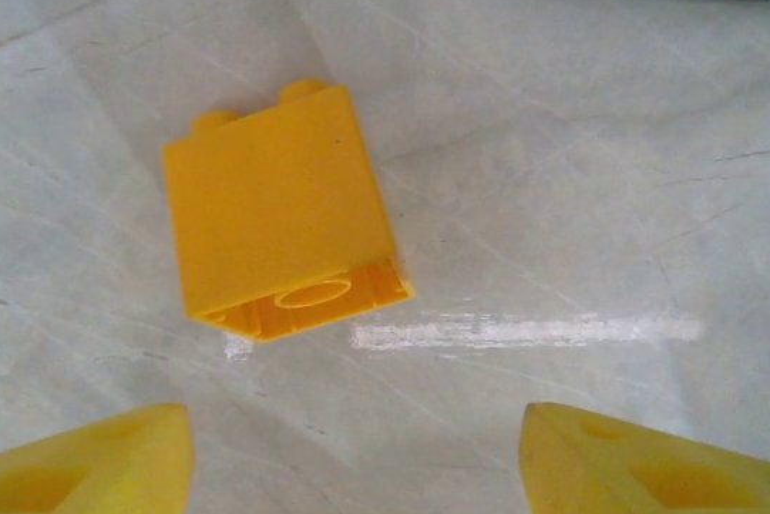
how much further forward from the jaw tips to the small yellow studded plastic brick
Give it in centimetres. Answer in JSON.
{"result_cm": 0.7}
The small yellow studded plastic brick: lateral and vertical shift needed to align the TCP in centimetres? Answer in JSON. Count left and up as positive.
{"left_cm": 1.2, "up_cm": 3.7}
